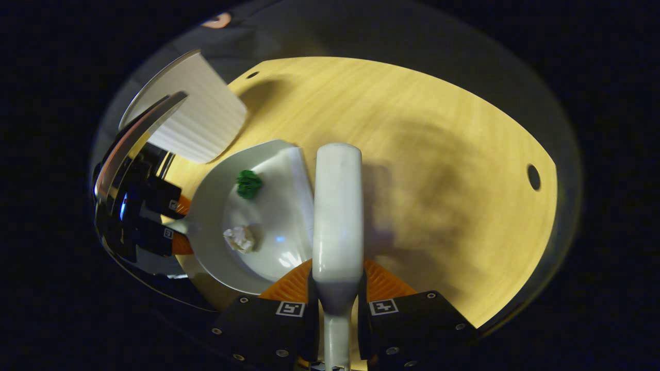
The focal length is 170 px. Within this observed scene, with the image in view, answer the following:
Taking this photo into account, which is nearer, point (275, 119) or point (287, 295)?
point (287, 295)

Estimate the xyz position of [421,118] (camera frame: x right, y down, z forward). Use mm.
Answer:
(148, -132, 219)

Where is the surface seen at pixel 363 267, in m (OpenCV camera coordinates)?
(0.026, 0.071, 0.118)

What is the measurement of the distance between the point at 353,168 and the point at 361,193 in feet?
0.073

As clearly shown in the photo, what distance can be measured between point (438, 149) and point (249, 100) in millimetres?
440

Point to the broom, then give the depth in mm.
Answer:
(337, 216), 112 mm

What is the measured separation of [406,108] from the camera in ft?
0.758

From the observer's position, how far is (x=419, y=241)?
0.548 ft

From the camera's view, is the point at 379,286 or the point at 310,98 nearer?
the point at 379,286

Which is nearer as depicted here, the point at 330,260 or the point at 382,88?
the point at 330,260

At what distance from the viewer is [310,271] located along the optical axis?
0.113 metres

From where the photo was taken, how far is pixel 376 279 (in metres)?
0.100

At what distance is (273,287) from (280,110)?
32.8 centimetres

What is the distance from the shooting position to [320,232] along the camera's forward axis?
111mm

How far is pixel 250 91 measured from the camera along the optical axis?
351 mm

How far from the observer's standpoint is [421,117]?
0.220 m

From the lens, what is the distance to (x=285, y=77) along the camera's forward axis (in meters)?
0.339

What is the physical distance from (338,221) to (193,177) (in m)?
0.380
